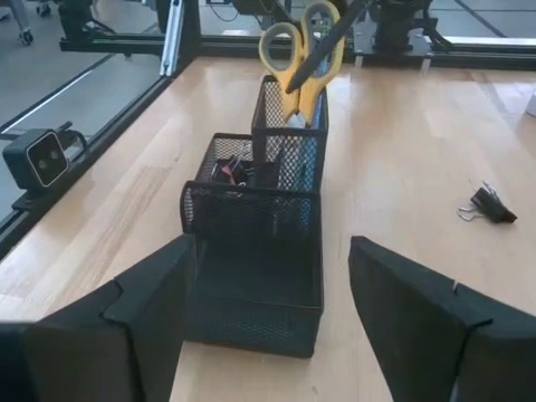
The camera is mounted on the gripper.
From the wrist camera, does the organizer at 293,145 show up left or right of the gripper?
right
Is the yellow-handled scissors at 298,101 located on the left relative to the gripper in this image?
No.
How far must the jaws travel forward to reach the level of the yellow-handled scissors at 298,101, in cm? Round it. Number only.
21
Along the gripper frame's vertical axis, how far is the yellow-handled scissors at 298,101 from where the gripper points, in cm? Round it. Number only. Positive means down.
-3
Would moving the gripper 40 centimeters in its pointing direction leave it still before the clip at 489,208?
No.
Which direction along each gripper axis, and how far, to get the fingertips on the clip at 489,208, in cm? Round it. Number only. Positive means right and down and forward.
[+20, +6, +19]
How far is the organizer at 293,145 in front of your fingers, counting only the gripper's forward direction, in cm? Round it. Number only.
17
